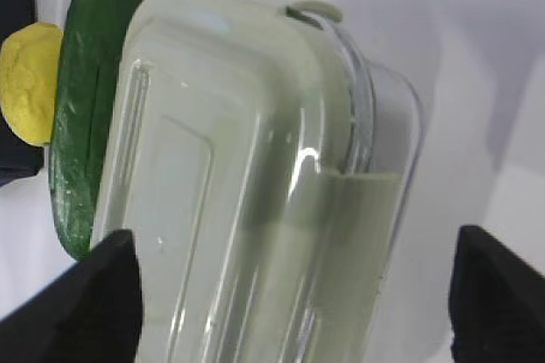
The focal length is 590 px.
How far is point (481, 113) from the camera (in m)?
0.164
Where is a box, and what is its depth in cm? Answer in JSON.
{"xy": [259, 214], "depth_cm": 14.1}
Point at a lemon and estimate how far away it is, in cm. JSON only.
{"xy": [29, 82], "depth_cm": 31.8}
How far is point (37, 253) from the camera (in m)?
0.411
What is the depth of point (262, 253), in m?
0.142
